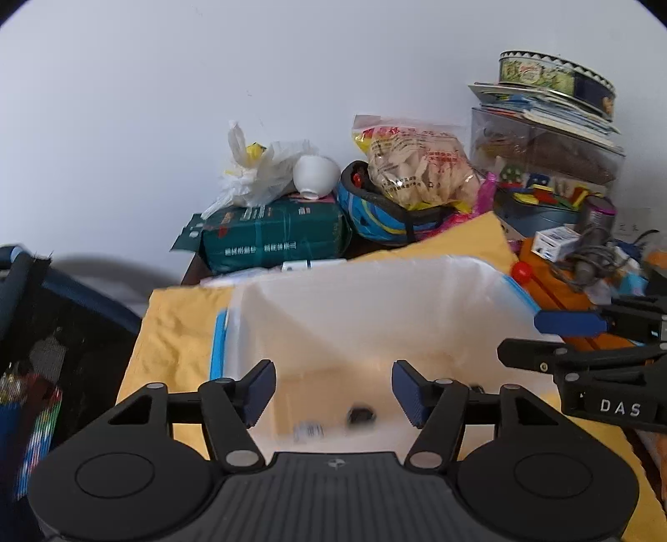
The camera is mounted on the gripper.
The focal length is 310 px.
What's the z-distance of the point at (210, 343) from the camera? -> About 0.374 meters.
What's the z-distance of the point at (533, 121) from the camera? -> About 0.345 meters.
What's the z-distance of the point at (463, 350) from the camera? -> About 0.344 meters.
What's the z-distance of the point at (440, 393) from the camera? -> About 0.094 meters.
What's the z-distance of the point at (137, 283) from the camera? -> About 0.749 meters.
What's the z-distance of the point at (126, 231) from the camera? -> About 0.650 meters.
